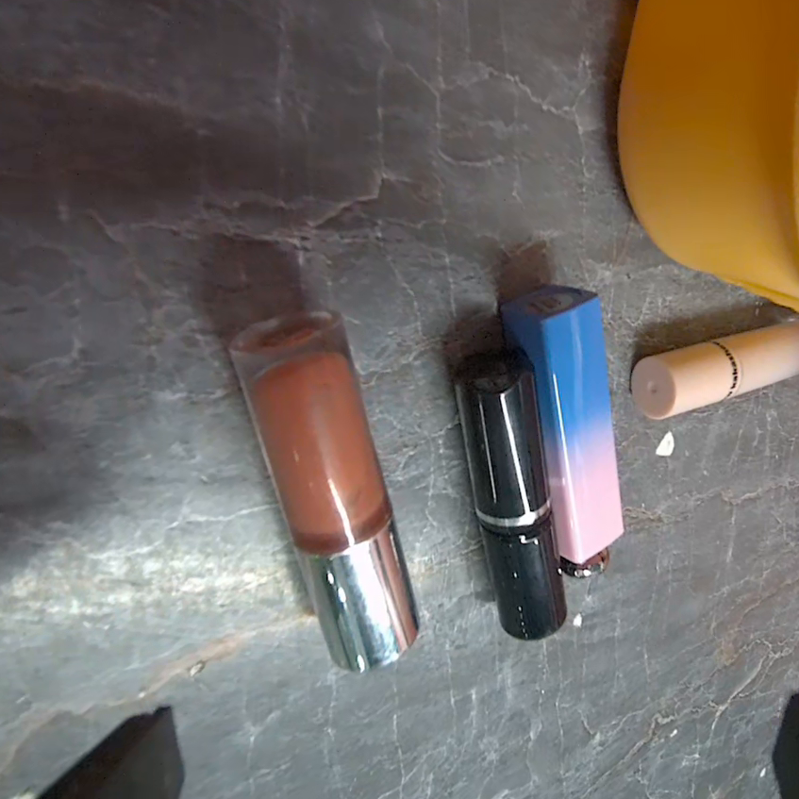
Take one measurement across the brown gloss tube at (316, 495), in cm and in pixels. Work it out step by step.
True size ≈ 2.2 cm
Opposite edges: (279, 506), (383, 476)
Size in pixels = sqrt((383 - 279)^2 + (506 - 476)^2) = 108 px
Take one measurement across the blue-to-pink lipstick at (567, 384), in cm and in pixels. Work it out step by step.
True size ≈ 7.2 cm
Opposite edges: (545, 286), (605, 548)
Size in pixels = sqrt((605 - 545)^2 + (548 - 286)^2) = 269 px
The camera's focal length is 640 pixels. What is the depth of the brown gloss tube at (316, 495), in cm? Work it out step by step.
Depth = focal length * true size / size in pixels = 640 * 2.2 / 108 = 13.0 cm
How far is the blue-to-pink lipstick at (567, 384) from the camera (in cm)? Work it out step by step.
Depth = focal length * true size / size in pixels = 640 * 7.2 / 269 = 17.1 cm
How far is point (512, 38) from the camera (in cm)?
15.0
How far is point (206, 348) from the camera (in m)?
0.129
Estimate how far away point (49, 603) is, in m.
0.123
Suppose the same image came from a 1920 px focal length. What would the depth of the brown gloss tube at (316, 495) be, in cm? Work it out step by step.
Depth = focal length * true size / size in pixels = 1920 * 2.2 / 108 = 39.1 cm
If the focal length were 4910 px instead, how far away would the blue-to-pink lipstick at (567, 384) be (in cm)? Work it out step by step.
Depth = focal length * true size / size in pixels = 4910 * 7.2 / 269 = 131.4 cm
